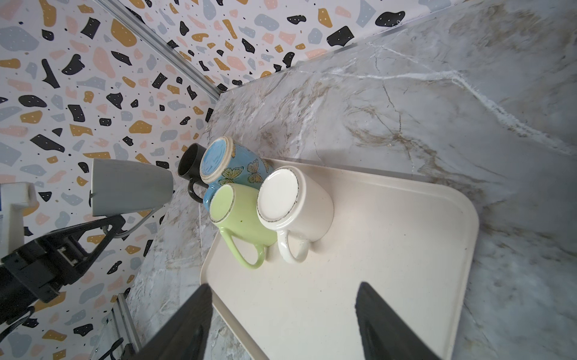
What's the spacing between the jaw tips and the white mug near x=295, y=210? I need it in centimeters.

14.1

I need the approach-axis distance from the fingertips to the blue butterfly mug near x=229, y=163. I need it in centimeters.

22.7

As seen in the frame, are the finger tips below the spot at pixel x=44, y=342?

no

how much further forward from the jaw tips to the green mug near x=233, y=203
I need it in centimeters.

16.9

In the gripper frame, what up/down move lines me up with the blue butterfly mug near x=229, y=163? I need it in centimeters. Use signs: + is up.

-3.2

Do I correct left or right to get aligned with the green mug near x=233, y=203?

left

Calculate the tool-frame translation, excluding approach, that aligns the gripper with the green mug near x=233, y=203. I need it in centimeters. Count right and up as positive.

(-7.1, -6.2)

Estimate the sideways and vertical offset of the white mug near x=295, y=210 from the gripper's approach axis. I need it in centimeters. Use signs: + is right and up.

(1.1, -4.8)

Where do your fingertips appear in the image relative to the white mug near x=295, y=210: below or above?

below

